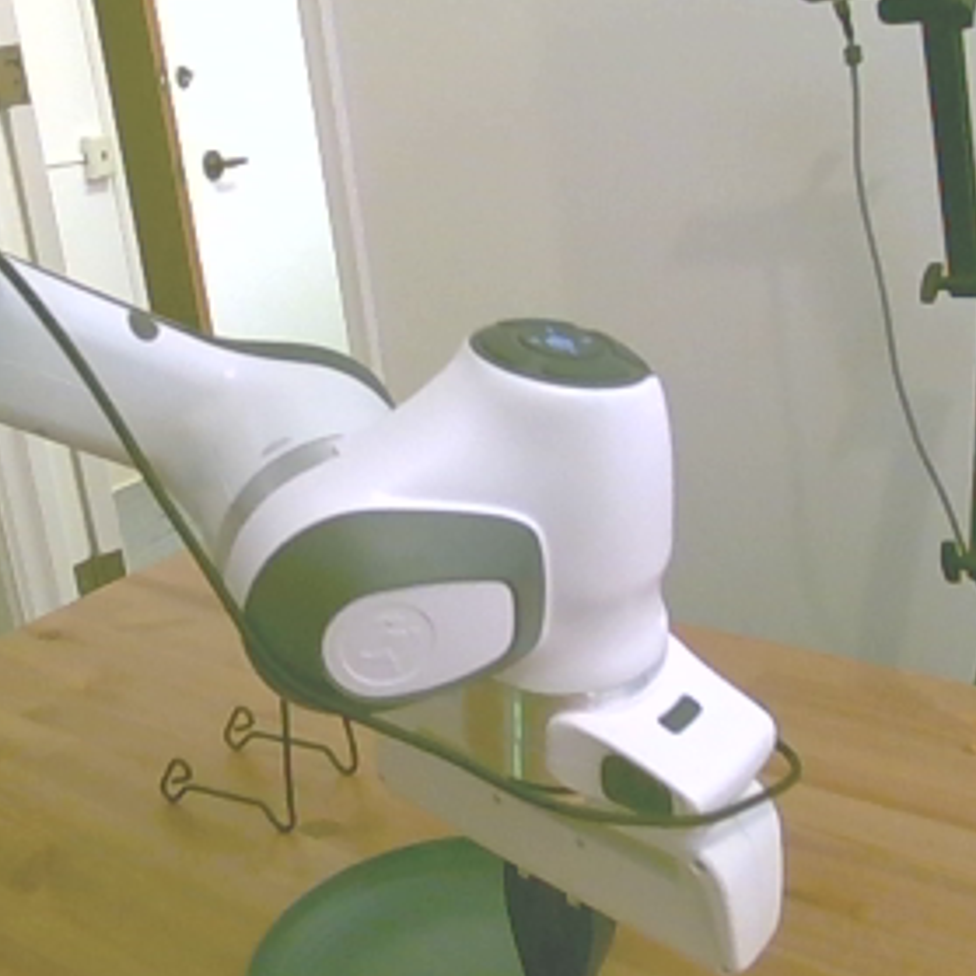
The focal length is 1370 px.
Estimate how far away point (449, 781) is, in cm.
61.5
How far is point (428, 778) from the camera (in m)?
0.62
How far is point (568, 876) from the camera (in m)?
0.58
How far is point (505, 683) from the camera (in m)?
0.53
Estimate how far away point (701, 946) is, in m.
0.54
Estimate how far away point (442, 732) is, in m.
0.61
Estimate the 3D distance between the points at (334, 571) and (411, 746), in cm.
20.1
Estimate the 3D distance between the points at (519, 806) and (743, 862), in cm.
10.8
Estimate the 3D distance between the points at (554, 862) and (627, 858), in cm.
4.3
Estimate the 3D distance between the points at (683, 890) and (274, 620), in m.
0.21
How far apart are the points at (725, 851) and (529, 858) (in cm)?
11.2
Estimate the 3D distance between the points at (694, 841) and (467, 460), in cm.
17.4
